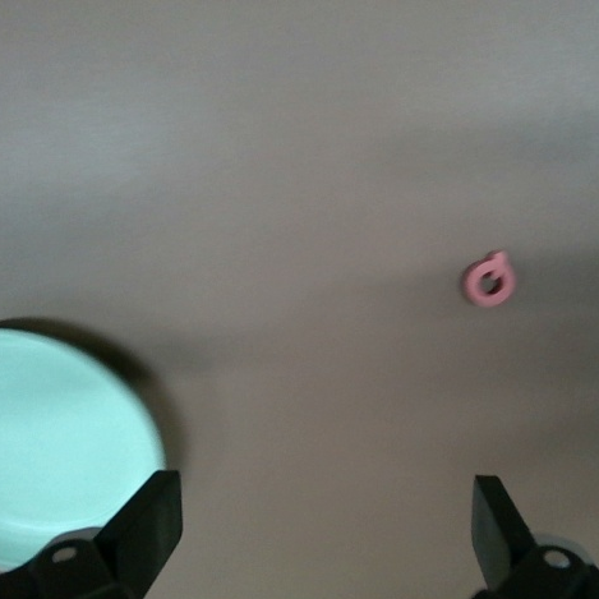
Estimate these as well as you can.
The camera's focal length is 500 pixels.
- How far do the arm's fingertips sit from the mint plate located at 36,434, in centimeters?
- 30.6 centimetres
